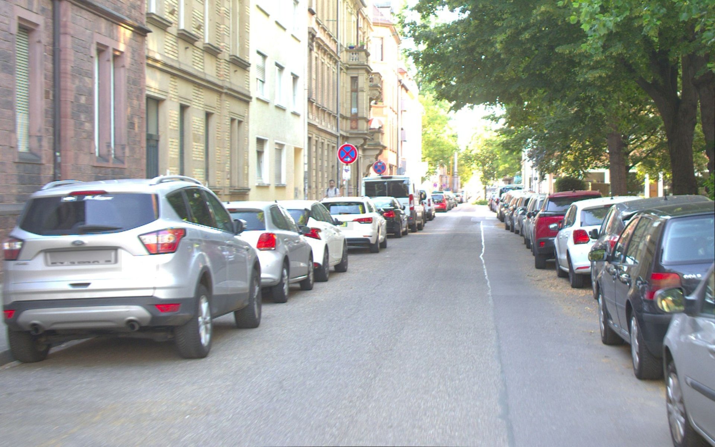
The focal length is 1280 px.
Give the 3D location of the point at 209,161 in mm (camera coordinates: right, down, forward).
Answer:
(-3601, -1413, 31508)

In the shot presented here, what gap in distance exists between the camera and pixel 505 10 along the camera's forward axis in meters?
33.6

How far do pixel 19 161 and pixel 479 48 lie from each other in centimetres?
2574

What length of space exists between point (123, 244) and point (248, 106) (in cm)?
2517

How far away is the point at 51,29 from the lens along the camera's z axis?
20.4m

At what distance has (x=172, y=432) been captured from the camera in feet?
27.8

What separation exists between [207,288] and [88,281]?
3.43ft

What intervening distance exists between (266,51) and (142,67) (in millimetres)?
14104

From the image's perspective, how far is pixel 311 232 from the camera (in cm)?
1996

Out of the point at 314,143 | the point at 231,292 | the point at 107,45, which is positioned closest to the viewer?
the point at 231,292

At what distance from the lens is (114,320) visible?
36.3ft

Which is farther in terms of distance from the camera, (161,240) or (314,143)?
(314,143)

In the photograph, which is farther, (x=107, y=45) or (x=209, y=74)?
(x=209, y=74)

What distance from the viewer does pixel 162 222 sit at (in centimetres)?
1127

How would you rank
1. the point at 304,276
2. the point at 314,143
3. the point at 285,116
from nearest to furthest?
the point at 304,276, the point at 285,116, the point at 314,143

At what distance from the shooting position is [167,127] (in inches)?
1119

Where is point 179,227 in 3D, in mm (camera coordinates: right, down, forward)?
(-1565, 70, 11364)

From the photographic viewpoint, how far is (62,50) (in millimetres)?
20823

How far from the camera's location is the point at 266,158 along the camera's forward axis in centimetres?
3881

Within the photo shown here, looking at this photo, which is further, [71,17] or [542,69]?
[542,69]

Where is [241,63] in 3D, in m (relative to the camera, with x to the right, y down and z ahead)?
(-3.12, -4.24, 35.08)

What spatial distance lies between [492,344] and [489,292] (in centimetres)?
650

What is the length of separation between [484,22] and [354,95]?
99.4ft
